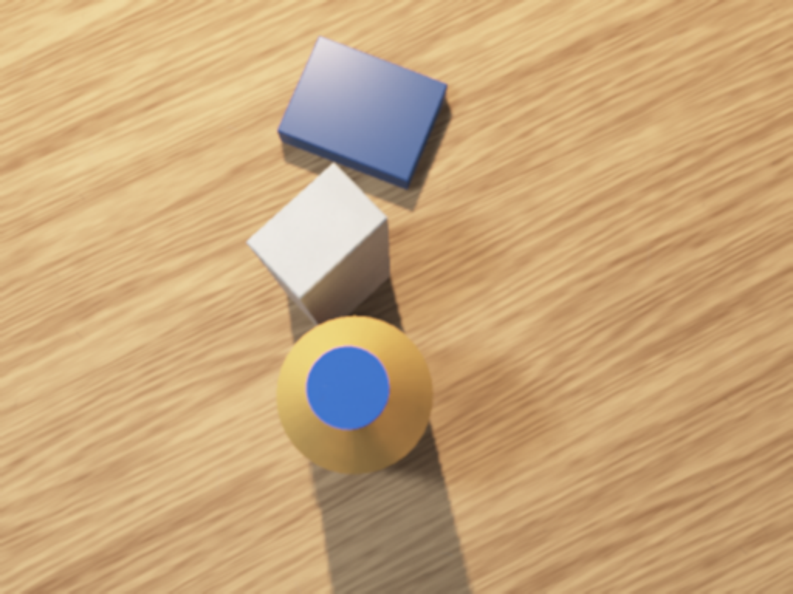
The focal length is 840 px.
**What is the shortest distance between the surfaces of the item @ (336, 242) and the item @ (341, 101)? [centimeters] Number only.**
3.6

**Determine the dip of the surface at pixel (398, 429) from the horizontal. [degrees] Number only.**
59

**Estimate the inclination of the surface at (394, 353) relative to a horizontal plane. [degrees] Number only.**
59

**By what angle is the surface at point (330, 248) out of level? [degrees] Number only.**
0

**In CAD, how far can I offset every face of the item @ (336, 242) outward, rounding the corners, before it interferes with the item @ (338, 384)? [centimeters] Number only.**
1.2

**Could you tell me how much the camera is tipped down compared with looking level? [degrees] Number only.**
81

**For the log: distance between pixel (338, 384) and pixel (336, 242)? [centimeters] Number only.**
7.4

